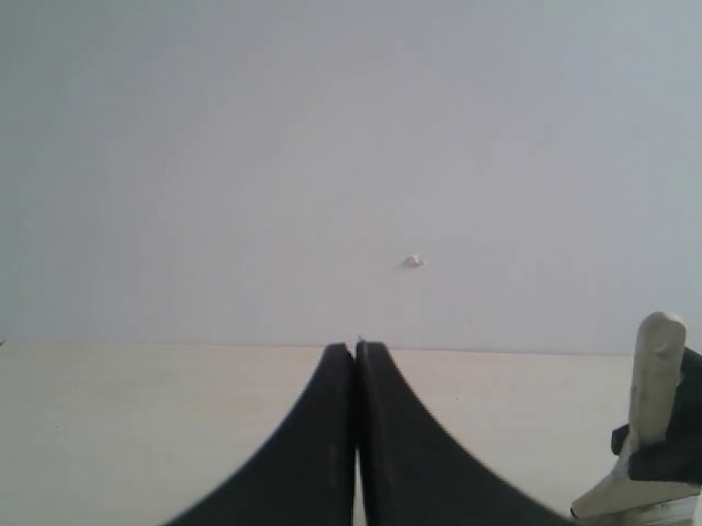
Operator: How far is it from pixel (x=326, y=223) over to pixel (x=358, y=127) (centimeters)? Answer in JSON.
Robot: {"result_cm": 12.1}
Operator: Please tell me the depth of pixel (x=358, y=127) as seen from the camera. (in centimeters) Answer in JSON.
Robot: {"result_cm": 60.9}
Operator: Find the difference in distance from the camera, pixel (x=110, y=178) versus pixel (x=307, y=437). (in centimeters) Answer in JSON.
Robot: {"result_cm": 54.3}
